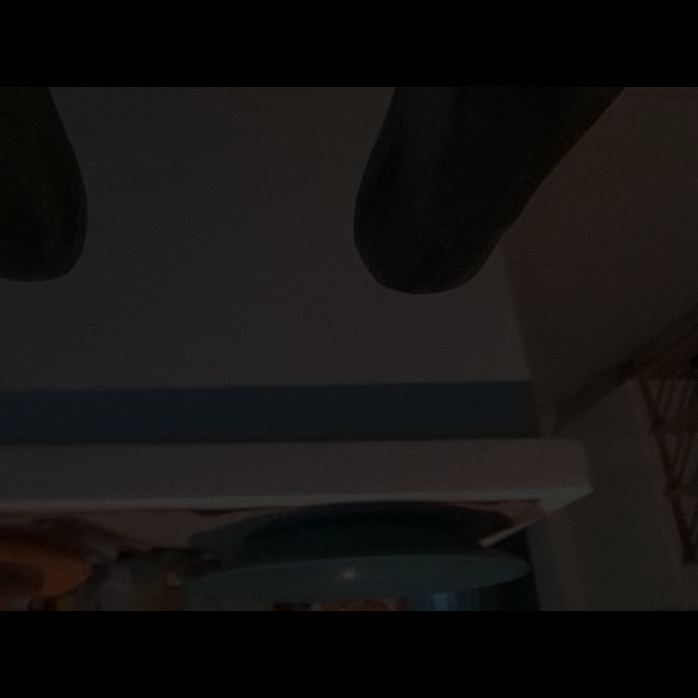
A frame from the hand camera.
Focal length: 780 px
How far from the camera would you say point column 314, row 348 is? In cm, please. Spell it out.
Fifty-one centimetres.
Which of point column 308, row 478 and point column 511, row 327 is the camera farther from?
Point column 511, row 327.
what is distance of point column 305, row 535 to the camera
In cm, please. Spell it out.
Forty-seven centimetres.
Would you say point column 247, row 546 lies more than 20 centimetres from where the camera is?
Yes.
